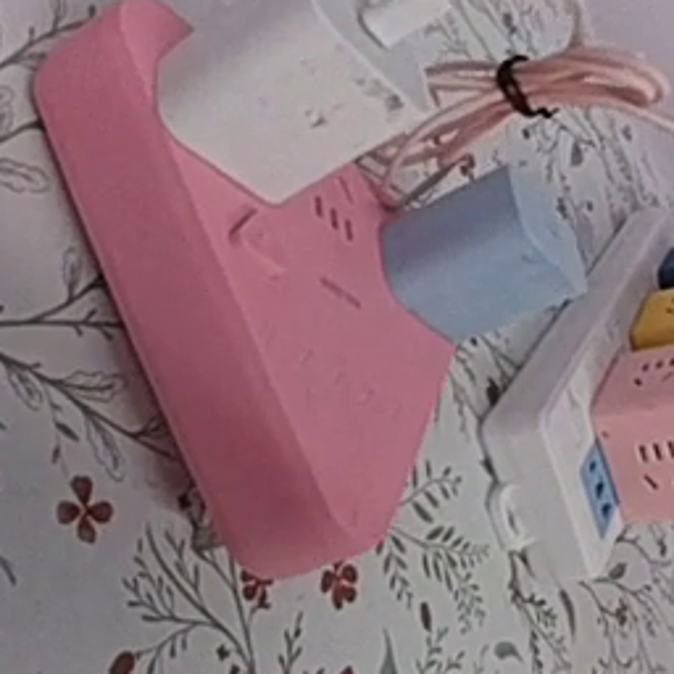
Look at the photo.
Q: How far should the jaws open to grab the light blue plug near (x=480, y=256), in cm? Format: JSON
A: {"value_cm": 4.9}
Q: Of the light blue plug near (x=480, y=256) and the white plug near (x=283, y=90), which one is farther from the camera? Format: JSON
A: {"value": "light blue plug"}
